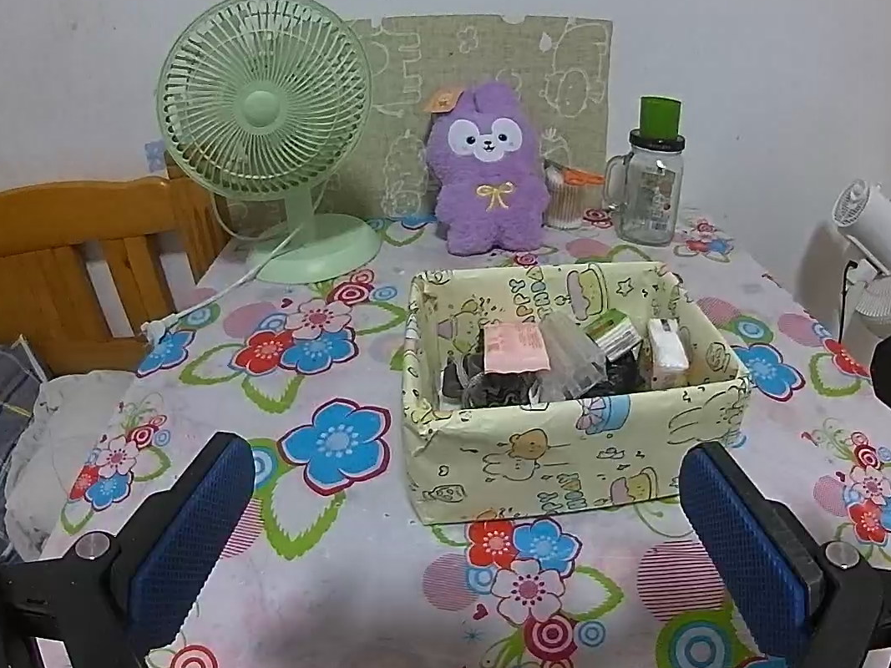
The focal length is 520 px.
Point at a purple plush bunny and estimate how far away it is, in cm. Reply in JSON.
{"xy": [483, 157], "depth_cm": 60.1}
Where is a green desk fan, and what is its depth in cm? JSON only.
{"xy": [265, 85], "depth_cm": 42.2}
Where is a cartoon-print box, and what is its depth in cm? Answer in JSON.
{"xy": [604, 451], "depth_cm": 26.3}
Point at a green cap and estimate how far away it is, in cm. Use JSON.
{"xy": [659, 115], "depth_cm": 56.8}
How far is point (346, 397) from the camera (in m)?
0.405
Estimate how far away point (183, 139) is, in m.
0.444
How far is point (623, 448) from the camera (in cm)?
26.4
